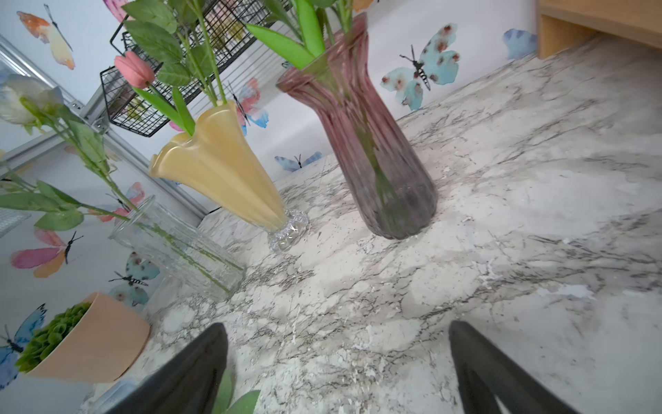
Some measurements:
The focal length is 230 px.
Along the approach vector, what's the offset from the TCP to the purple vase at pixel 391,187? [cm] 17.3 cm
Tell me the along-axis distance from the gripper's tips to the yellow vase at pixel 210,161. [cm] 22.6 cm
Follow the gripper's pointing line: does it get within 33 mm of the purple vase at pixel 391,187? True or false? false
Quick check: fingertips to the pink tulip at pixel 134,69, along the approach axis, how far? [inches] 12.2 in
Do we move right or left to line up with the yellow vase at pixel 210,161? left
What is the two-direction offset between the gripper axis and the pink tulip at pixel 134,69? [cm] left: 28.7 cm, up: 10.3 cm
